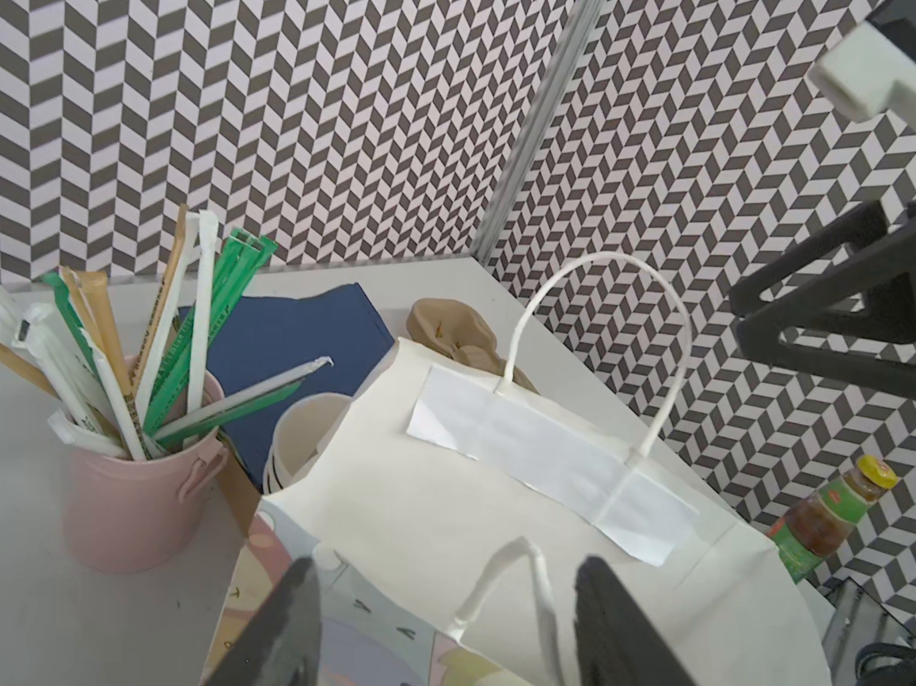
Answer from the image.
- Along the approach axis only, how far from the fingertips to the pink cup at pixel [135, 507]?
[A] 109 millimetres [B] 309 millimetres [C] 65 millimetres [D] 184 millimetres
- D
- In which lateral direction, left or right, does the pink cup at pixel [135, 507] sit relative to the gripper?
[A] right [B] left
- B
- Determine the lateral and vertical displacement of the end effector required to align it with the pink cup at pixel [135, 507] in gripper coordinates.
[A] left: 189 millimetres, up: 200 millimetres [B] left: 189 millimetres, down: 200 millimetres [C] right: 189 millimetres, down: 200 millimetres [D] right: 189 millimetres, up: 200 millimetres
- B
